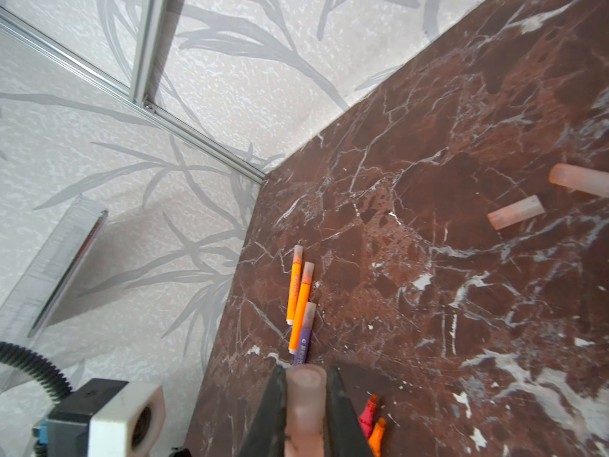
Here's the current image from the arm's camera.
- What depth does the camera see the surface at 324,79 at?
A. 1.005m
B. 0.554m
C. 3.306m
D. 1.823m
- B. 0.554m
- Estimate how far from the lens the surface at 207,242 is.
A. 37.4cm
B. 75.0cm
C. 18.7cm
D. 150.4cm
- B. 75.0cm
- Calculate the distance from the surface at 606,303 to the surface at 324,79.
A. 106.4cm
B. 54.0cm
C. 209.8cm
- B. 54.0cm
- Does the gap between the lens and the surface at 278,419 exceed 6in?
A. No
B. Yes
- A. No
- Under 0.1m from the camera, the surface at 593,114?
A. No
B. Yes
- A. No
